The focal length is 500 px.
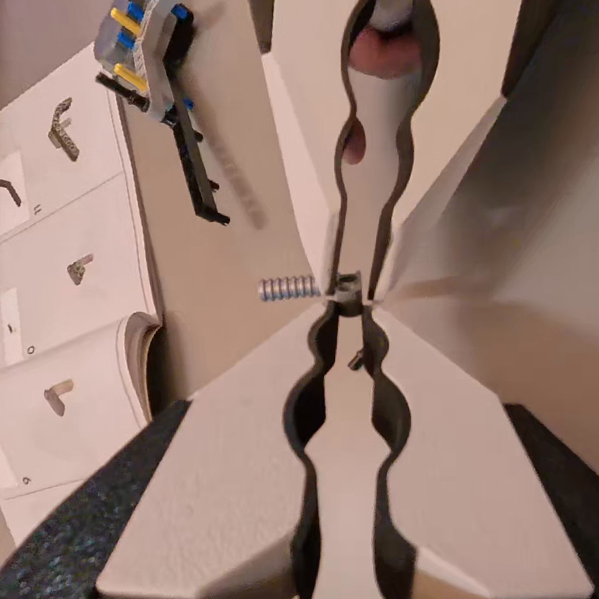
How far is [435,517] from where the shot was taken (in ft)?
0.225

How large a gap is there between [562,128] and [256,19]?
0.471ft

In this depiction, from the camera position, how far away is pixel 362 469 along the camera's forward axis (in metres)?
0.218

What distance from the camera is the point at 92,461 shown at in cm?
26.6

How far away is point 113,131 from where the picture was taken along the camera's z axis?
33.4 cm

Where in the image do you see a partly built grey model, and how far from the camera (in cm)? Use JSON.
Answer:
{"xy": [153, 49], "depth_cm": 30.1}

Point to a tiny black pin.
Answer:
(355, 360)

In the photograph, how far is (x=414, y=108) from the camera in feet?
0.456

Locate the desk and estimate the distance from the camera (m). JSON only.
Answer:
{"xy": [557, 217], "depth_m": 0.206}

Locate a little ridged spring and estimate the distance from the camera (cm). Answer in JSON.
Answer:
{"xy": [287, 287], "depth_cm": 16.0}

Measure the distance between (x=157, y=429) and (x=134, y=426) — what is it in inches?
6.89

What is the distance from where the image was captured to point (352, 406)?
22.7 centimetres

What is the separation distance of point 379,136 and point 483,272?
87 mm

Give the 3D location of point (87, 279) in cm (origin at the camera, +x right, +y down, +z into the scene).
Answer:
(-12.4, -0.9, 31.5)

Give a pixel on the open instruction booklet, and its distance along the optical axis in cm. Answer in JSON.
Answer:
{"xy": [60, 217], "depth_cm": 34.0}

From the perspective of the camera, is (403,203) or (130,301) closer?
(403,203)

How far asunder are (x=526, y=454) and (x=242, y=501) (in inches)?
1.88

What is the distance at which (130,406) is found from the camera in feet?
0.822

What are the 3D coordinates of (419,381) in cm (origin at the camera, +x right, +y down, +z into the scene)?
(2.5, 1.7, 9.9)

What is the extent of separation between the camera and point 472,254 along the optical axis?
8.60 inches
